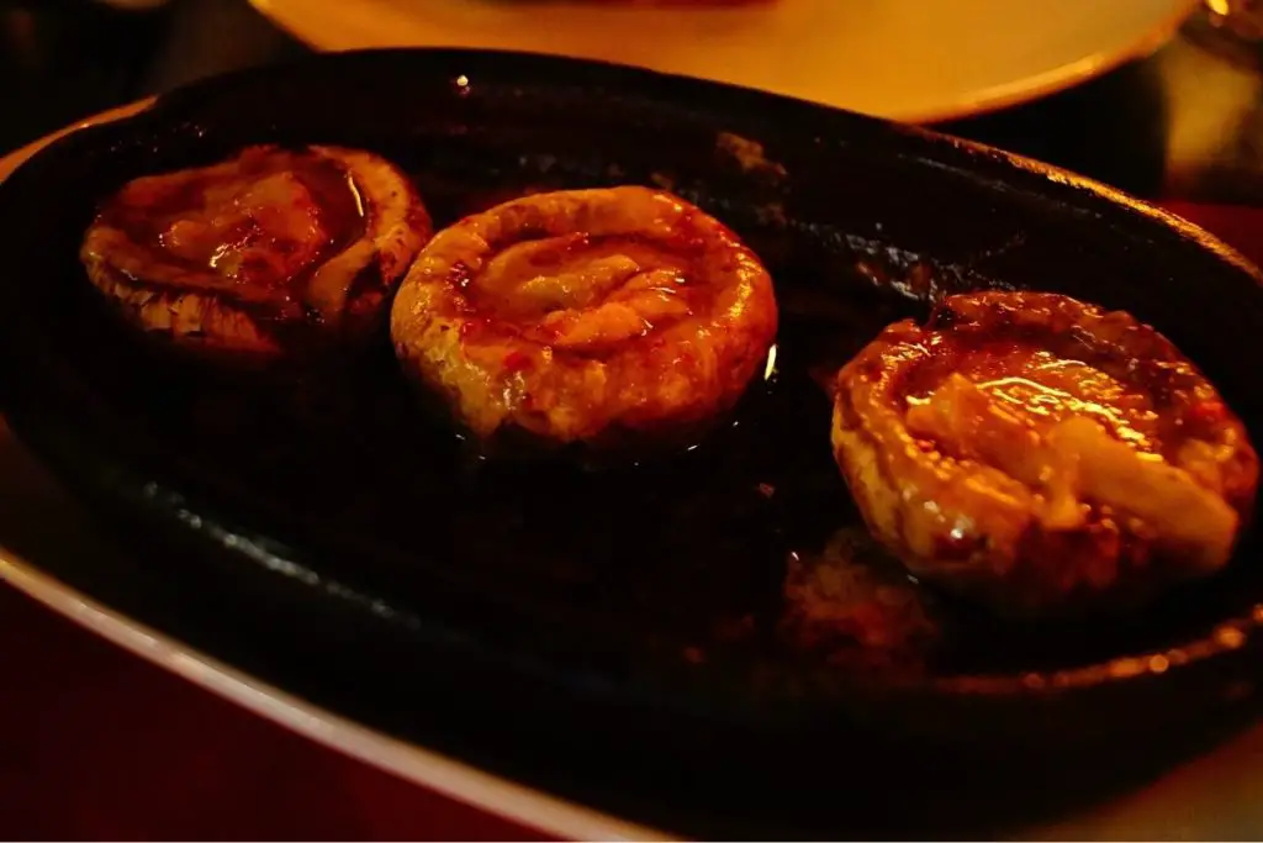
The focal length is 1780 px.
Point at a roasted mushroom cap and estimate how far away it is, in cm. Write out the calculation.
Location: (585, 316)
Edge pixels: (391, 323), (775, 312)
Apparent span = sqrt((775 - 391)**2 + (323 - 312)**2) = 384 px
Real span ~ 5.4 cm
Distance = focal length * real span / apparent span = 1780 * 5.4 / 384 = 25.0 cm
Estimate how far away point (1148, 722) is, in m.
0.198
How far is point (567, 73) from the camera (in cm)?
28.7
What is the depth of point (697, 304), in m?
0.255
